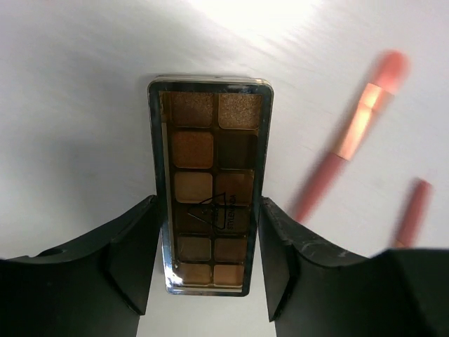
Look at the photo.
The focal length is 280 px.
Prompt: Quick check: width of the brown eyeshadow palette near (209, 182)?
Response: ~5.3 cm.

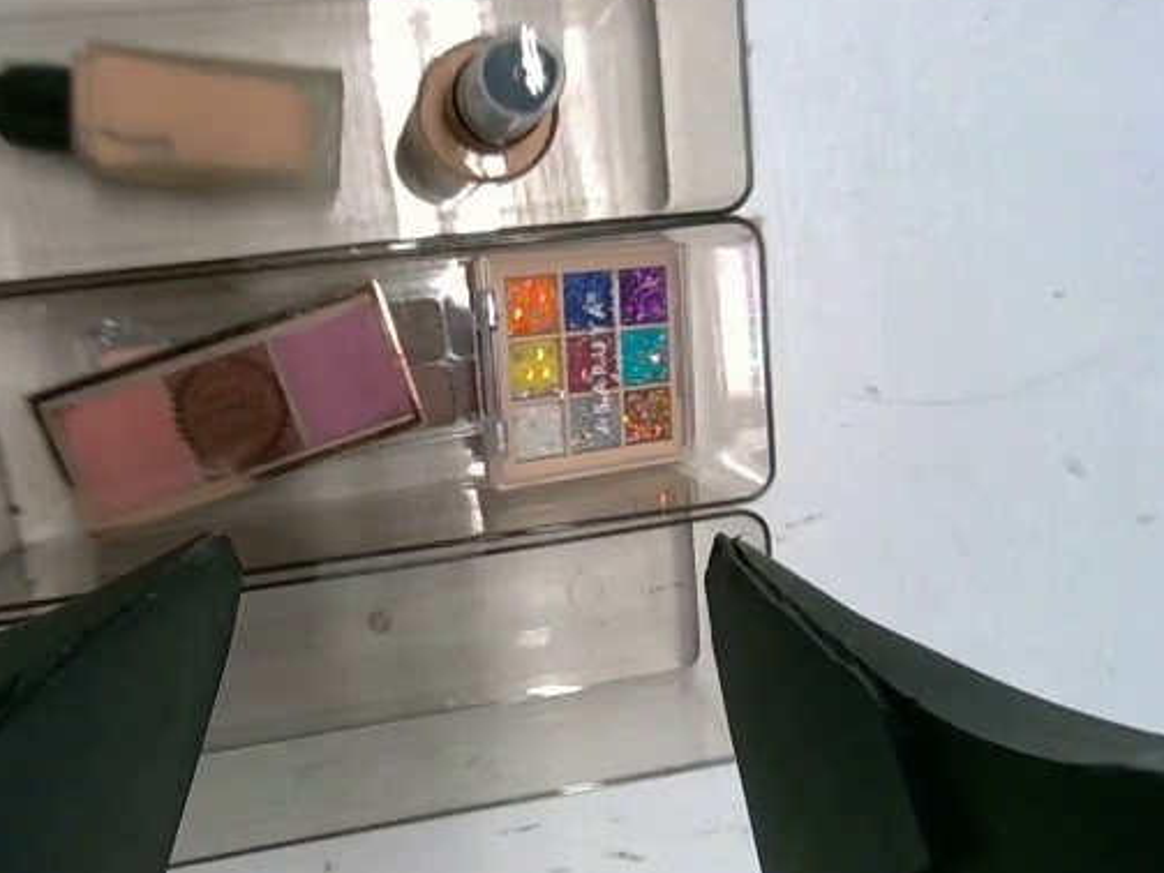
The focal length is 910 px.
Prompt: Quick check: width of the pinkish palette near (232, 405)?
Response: ~4.4 cm.

